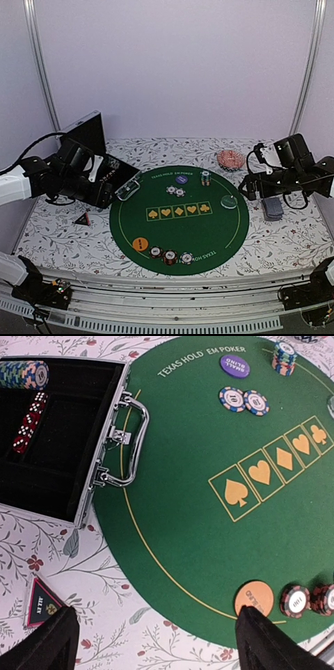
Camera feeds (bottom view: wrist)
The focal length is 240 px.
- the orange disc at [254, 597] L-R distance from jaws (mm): right by 108
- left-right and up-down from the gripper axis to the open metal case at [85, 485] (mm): left by 68, then up by 5
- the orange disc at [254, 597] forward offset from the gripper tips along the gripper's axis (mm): 102
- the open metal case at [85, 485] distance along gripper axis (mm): 141
